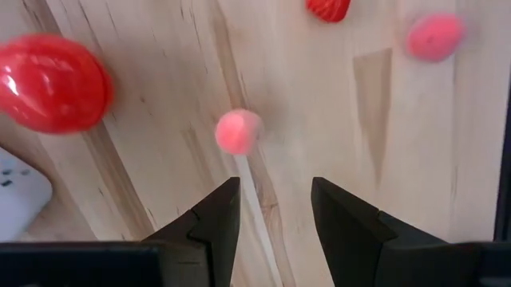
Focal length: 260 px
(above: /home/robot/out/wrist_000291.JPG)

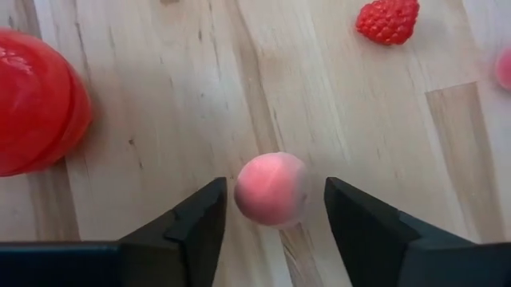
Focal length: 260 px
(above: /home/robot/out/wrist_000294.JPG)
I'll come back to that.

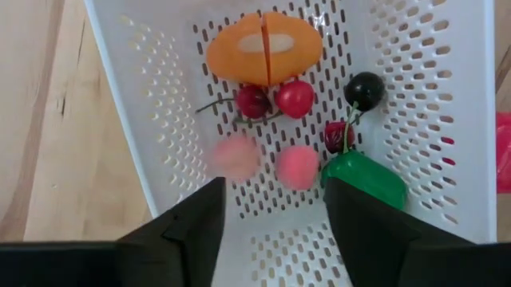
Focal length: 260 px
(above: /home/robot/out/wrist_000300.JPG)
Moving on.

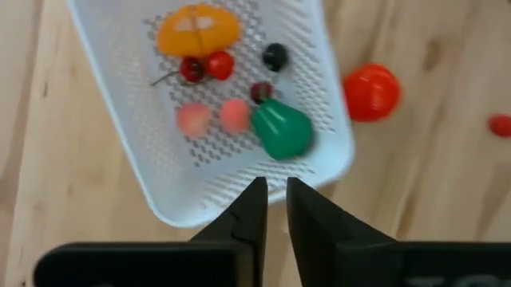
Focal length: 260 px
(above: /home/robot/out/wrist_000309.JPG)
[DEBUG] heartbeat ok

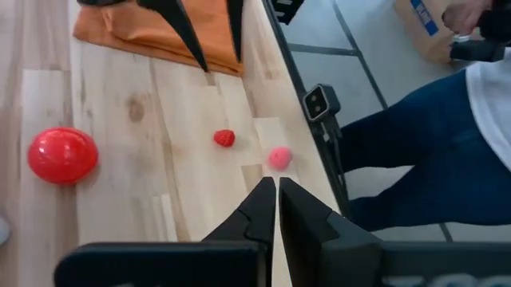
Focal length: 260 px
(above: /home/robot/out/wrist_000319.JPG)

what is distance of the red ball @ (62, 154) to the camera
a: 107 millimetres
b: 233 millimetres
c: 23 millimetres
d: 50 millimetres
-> b: 233 millimetres
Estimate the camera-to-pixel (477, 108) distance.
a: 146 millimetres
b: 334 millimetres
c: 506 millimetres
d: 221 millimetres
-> c: 506 millimetres
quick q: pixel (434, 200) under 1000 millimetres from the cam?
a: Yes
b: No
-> a: Yes
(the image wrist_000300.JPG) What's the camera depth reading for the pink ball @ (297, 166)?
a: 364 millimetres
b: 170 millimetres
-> b: 170 millimetres
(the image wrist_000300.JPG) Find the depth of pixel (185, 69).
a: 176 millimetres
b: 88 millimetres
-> a: 176 millimetres
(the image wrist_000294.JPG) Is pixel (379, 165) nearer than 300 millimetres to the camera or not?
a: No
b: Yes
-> b: Yes
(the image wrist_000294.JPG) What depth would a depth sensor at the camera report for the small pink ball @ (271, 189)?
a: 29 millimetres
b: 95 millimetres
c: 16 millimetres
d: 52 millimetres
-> b: 95 millimetres
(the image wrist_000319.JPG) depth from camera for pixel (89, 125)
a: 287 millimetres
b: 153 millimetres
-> a: 287 millimetres
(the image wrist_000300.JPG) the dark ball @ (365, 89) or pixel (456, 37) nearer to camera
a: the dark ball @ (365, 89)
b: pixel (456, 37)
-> b: pixel (456, 37)
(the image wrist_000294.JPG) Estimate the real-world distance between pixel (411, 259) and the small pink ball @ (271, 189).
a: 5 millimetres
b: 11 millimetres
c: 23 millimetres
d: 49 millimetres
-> d: 49 millimetres
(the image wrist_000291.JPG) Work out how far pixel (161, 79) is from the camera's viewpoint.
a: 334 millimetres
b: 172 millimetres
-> b: 172 millimetres
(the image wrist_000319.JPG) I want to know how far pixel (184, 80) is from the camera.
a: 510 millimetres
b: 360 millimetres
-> b: 360 millimetres
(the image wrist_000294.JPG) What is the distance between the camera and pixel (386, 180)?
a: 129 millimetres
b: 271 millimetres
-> a: 129 millimetres
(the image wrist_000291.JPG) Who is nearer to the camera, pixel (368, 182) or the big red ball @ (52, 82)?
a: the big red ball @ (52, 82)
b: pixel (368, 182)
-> a: the big red ball @ (52, 82)
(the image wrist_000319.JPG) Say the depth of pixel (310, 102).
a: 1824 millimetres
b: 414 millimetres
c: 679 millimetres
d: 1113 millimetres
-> b: 414 millimetres
